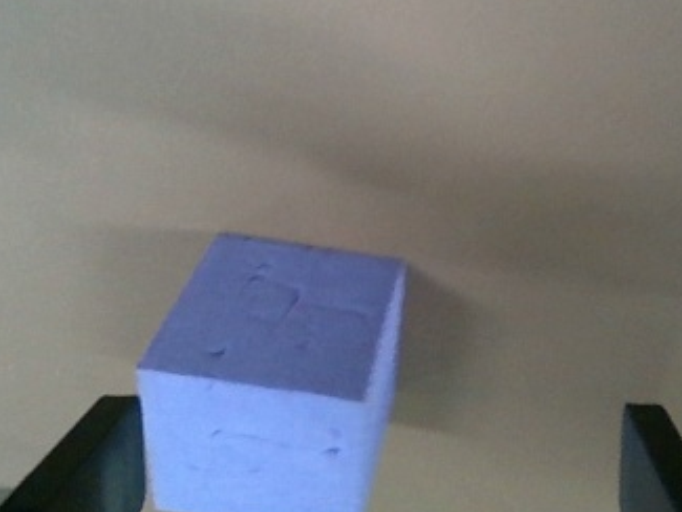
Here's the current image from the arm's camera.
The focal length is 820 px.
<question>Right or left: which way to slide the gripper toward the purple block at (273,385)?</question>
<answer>Should be left.</answer>
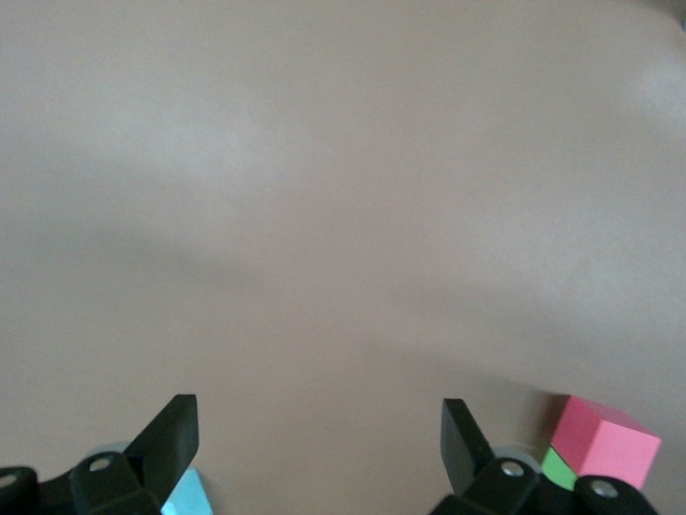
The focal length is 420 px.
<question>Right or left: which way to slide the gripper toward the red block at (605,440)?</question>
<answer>Should be right.</answer>
